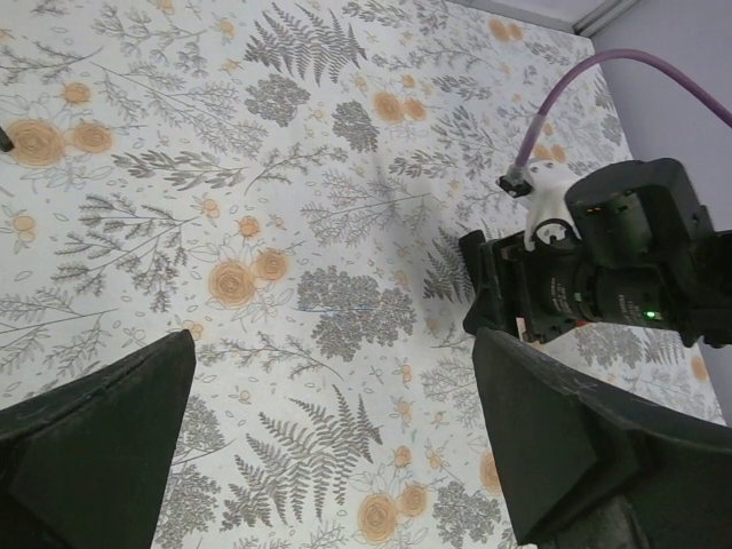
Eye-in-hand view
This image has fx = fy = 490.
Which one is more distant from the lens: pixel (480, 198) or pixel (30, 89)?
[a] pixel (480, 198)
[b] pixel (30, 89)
a

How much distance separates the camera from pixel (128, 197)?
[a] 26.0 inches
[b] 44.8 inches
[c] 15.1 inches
c

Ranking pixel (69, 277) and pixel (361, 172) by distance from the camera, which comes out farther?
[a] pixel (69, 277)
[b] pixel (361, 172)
b

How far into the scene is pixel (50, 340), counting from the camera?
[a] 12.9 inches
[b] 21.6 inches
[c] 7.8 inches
a

